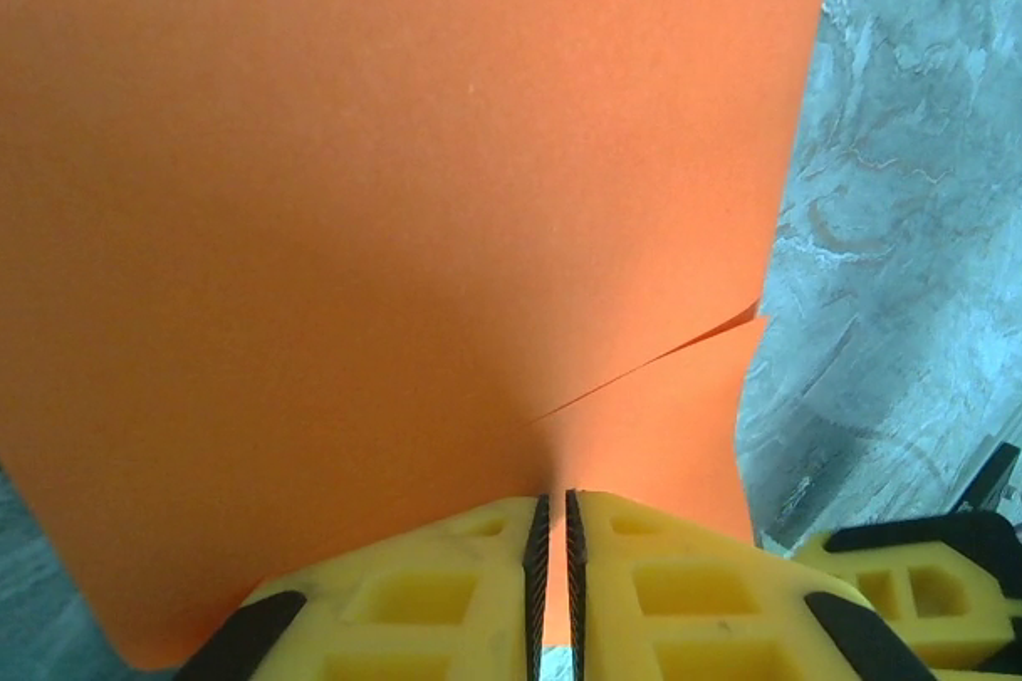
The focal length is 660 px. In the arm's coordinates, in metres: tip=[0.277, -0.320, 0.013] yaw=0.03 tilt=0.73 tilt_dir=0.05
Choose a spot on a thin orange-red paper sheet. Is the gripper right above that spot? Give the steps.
Thin orange-red paper sheet: pixel (385, 165)
Going straight down, the gripper lands at: (538, 515)
Error right in the image ≈ -0.018 m
Error up in the image ≈ 0.056 m
Image right, in the arm's axes = (cos(yaw), sin(yaw)) = (cos(0.03), sin(0.03)) = (1.000, 0.030)
Image up, in the arm's axes = (-sin(yaw), cos(yaw)) = (-0.030, 1.000)
Move = error right × image right + error up × image up = -0.018 × (1.000, 0.030) + 0.056 × (-0.030, 1.000) = (-0.020, 0.055) m
Goal = tip + move = (0.277, -0.320) + (-0.020, 0.055) = (0.257, -0.265) m
Distance to move = √((-0.020)² + 0.055²) = 0.059 m
Lined up (within 0.02 m)? 0.059 ≥ 0.02, so no
